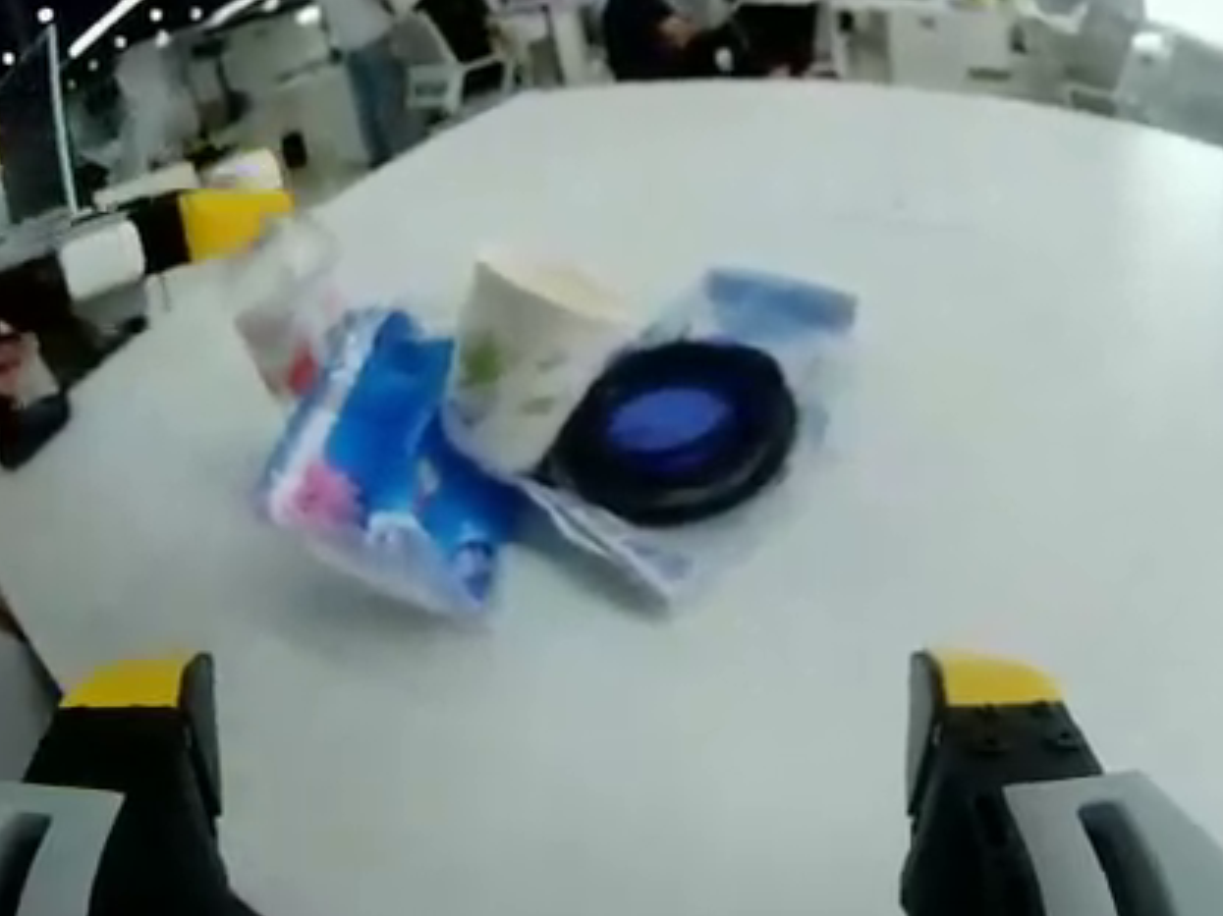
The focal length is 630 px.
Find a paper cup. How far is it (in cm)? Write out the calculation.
Location: (537, 328)
Endpoints: (450, 444), (573, 271)
Span in the image = √((573 − 450)² + (444 − 271)²) = 212 px
Real span ≈ 8.8 cm
Distance = focal length × real span ÷ span in the image = 630 × 8.8 ÷ 212 = 26.2 cm
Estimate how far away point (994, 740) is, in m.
0.066
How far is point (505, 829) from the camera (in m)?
0.167
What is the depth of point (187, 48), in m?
4.379
